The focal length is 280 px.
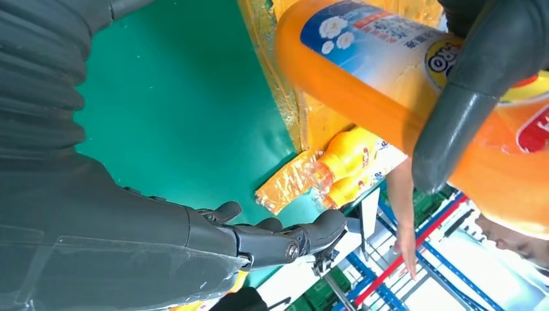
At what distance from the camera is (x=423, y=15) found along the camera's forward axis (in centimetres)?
44.7

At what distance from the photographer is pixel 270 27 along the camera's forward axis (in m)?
0.311

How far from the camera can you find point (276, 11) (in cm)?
30.2

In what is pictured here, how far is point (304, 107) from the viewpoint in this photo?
0.427 meters

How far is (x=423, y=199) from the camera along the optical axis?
2529mm

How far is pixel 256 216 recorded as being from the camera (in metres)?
0.563

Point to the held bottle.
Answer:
(388, 72)

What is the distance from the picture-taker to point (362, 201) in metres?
0.902
